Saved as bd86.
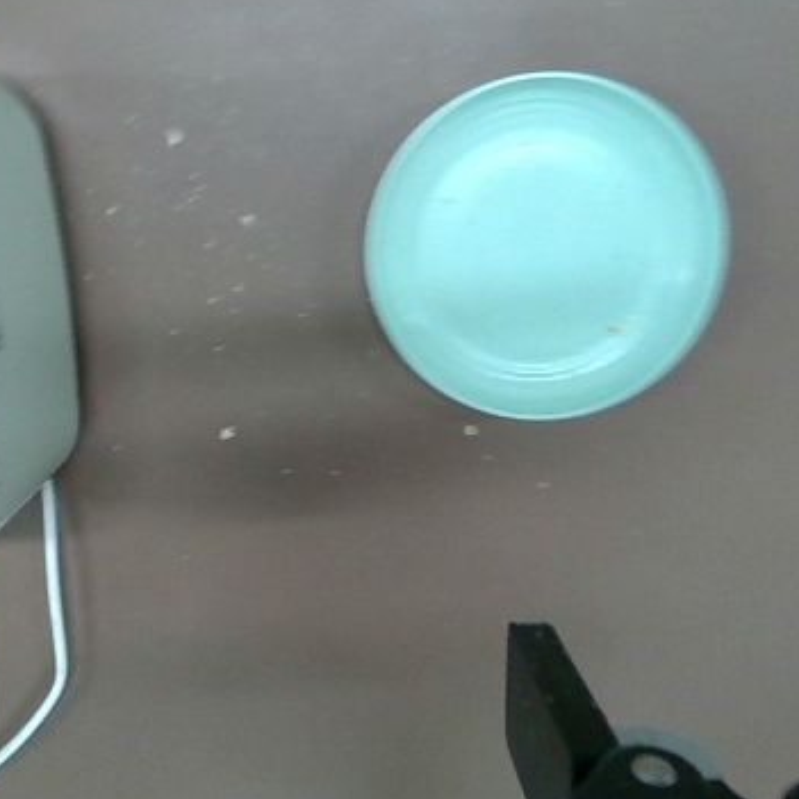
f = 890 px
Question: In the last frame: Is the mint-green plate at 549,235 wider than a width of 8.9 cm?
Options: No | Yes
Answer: Yes

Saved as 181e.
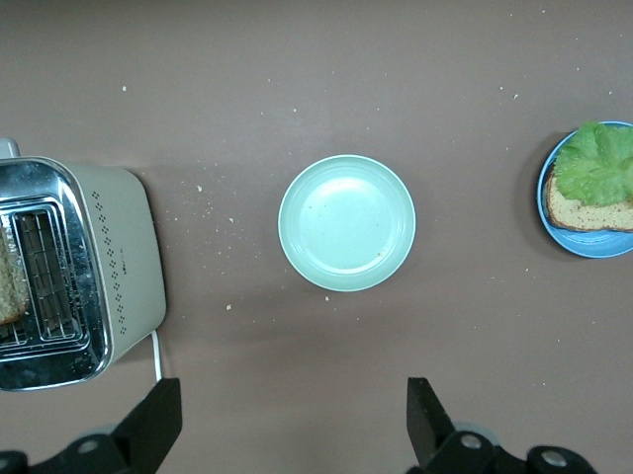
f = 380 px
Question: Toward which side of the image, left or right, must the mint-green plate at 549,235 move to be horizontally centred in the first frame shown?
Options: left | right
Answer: left

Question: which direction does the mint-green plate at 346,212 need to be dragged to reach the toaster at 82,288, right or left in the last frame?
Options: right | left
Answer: left

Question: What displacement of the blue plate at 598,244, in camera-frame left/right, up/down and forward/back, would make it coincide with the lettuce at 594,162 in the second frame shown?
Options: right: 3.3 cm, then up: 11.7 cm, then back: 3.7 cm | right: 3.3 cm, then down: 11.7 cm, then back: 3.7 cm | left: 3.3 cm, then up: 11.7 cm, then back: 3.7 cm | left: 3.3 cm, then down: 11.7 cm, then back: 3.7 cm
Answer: left: 3.3 cm, then up: 11.7 cm, then back: 3.7 cm

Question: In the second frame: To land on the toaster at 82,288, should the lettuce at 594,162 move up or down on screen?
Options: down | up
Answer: down

